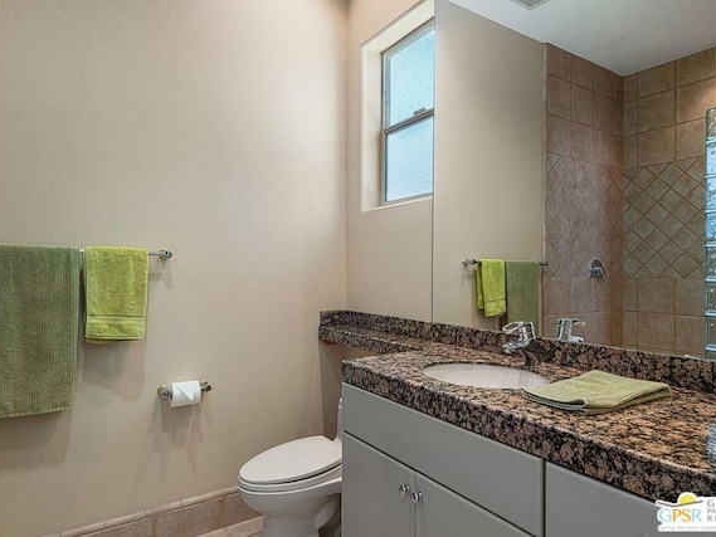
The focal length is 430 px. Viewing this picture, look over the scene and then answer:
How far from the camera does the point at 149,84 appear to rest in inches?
72.4

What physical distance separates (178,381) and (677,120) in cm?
203

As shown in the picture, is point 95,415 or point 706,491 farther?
point 95,415

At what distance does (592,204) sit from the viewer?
1367 millimetres

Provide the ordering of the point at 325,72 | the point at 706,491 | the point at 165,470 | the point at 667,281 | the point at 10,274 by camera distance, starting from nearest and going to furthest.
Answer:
the point at 706,491 < the point at 667,281 < the point at 10,274 < the point at 165,470 < the point at 325,72

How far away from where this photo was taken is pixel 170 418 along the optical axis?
6.21 feet

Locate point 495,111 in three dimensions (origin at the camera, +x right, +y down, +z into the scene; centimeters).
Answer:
(54, -62, 168)

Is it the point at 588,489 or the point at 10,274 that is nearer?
the point at 588,489

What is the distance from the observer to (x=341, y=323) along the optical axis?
2.32 meters

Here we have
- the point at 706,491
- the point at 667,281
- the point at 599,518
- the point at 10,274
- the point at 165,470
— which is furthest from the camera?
the point at 165,470

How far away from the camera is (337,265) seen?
235 centimetres

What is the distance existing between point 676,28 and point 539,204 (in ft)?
1.98

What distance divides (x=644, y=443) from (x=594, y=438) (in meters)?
0.08

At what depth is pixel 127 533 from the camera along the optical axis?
1.79 m

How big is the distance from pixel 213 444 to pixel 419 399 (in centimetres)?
130

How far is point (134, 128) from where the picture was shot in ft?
5.94

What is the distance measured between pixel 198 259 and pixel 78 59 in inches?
35.2

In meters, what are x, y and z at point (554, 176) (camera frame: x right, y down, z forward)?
(0.68, -0.32, 1.46)

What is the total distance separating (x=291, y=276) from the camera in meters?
2.19

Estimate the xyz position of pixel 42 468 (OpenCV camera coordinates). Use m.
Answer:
(-1.18, 0.75, 1.64)

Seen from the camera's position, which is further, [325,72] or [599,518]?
[325,72]

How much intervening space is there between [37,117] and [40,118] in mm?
12

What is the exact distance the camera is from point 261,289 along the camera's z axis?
2.09m
